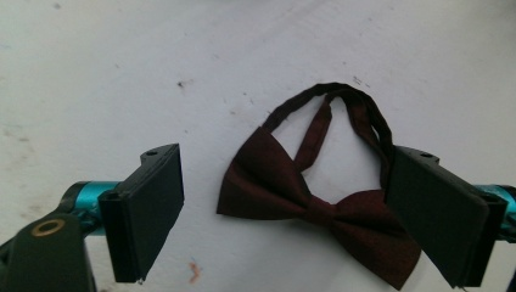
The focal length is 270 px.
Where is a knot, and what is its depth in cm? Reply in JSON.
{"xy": [319, 214], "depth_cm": 15.3}
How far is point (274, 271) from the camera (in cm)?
15.6
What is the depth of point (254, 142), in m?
0.163
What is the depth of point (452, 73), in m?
0.234
